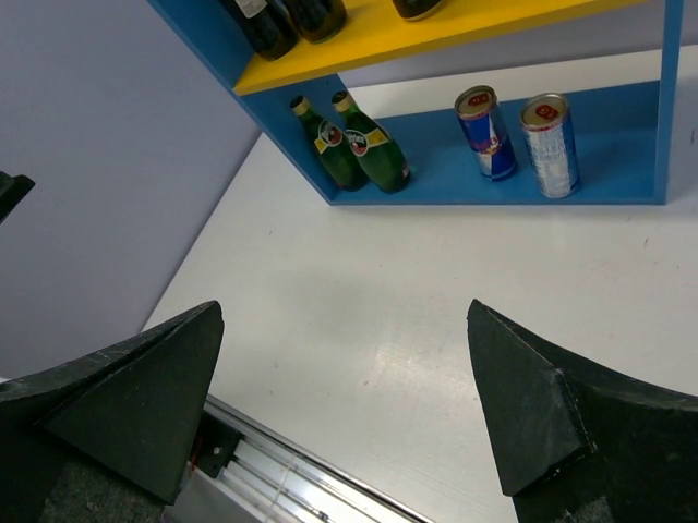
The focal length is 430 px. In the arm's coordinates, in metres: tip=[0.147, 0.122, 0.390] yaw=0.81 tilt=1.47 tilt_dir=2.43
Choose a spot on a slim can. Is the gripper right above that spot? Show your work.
Slim can: pixel (478, 109)
Spot straight below the gripper: (539, 462)
Error right in the image ≈ 0.033 m, ignoring height (the point only appears left of the landing spot because of the viewpoint)
Error up in the image ≈ 0.374 m
Image right, in the arm's axes = (cos(yaw), sin(yaw)) = (cos(0.81), sin(0.81)) = (0.689, 0.724)
Image up, in the arm's axes = (-sin(yaw), cos(yaw)) = (-0.724, 0.689)
Move = error right × image right + error up × image up = 0.033 × (0.689, 0.724) + 0.374 × (-0.724, 0.689) = (-0.248, 0.282) m
Goal = tip + move = (0.147, 0.122) + (-0.248, 0.282) = (-0.101, 0.404) m
Distance to move = √((-0.248)² + 0.282²) = 0.376 m
Lined up (within 0.02 m)? 0.376 ≥ 0.02, so no
